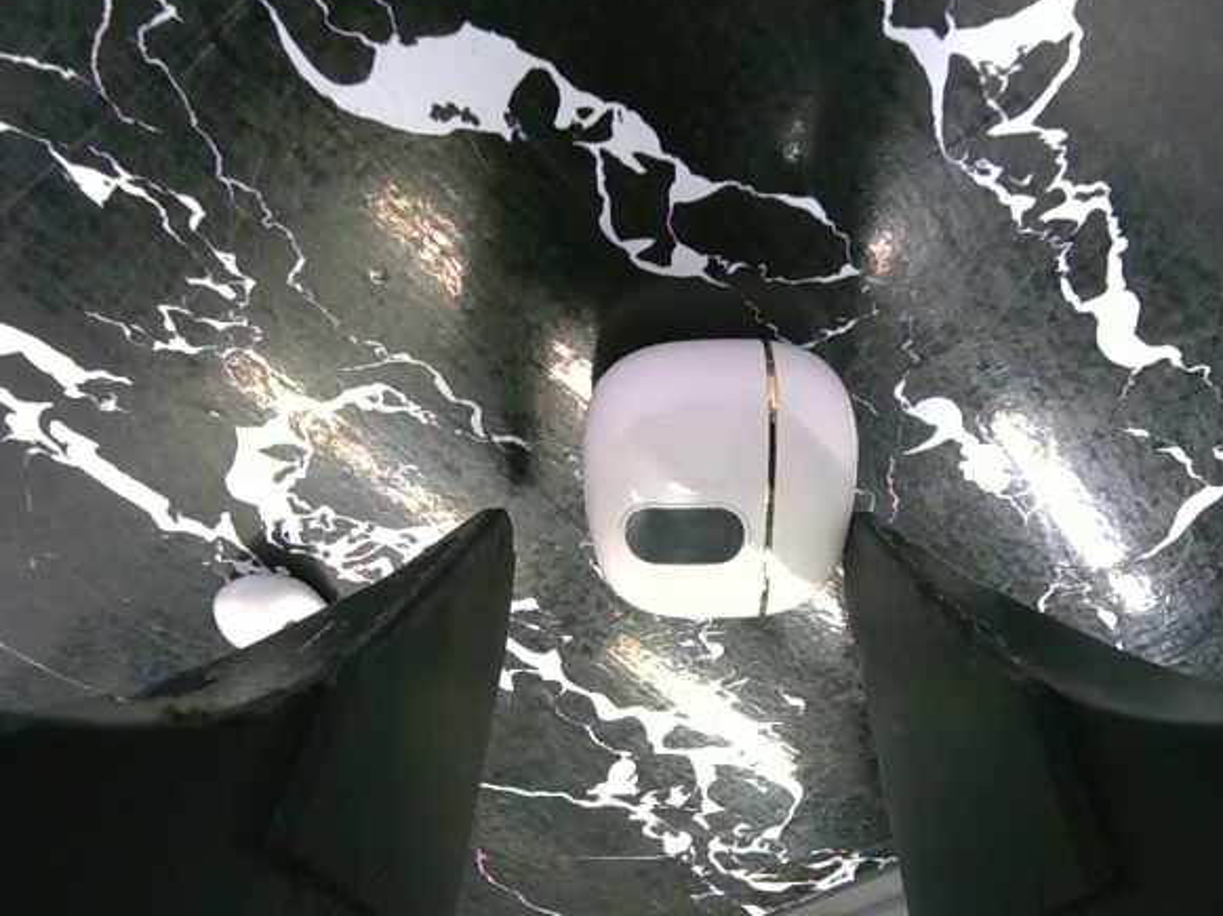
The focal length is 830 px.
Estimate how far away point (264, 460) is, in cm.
15.2
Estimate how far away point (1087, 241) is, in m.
0.131
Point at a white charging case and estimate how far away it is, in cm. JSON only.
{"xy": [718, 441], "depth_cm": 12.0}
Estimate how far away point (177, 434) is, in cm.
14.8
